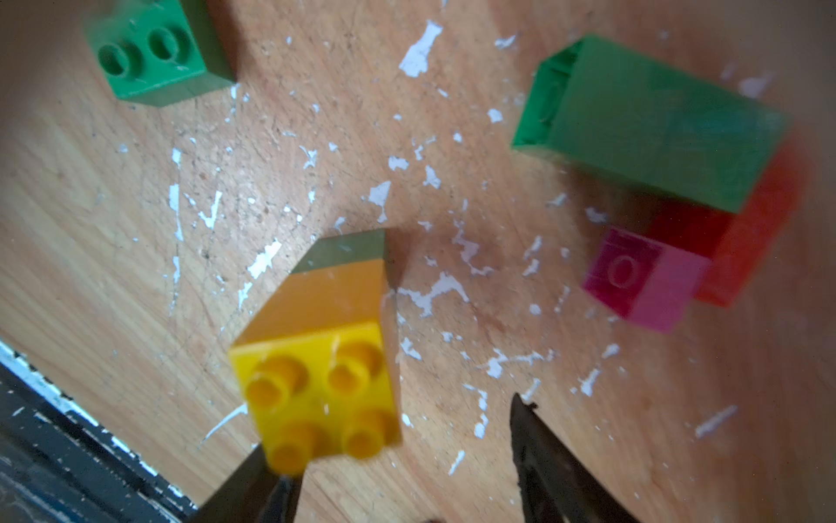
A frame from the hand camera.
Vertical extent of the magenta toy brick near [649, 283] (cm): 3
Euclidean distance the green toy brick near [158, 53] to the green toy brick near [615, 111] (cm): 14
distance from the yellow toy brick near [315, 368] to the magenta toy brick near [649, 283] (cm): 12
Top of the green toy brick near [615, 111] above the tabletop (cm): 3
